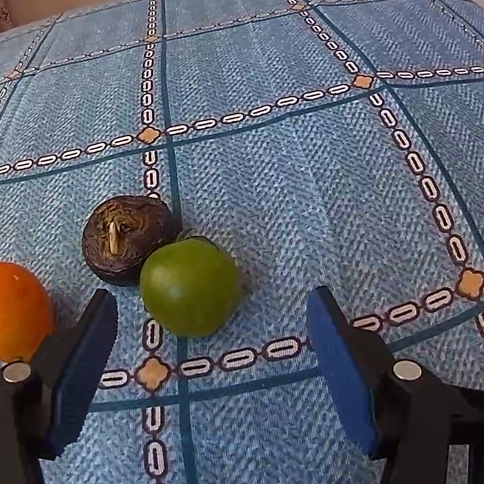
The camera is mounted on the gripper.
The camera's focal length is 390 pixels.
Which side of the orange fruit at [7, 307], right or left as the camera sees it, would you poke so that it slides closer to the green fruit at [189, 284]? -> Left.
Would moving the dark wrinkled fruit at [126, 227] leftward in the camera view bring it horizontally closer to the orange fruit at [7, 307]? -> Yes.
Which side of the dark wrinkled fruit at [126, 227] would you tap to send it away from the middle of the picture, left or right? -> Right.
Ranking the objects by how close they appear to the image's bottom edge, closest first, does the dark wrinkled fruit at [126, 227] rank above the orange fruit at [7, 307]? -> No.
